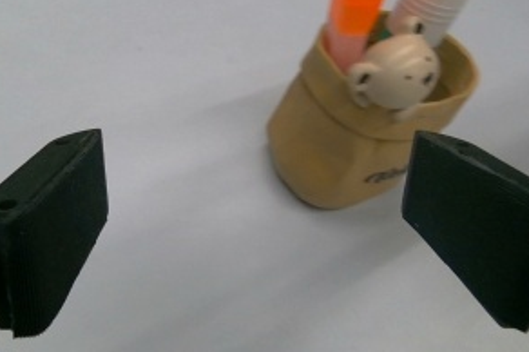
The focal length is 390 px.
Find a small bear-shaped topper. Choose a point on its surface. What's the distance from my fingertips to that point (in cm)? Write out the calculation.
Where the fingertips would meet: at (263, 175), depth ~ 11.4 cm
Small bear-shaped topper: at (394, 75), depth ~ 13.6 cm
Forward = object depth - fingertip depth = 13.6 - 11.4 = 2.2 cm
Right of the fingertips ~ 4.7 cm
Down from the fingertips ~ -3.3 cm
Distance = sqrt(forward**2 + right**2 + down**2) = sqrt(2.2**2 + 4.7**2 + (-3.3)**2) = 6.1 cm
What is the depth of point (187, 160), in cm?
22.1
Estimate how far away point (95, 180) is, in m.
0.092
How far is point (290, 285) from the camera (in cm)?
18.4
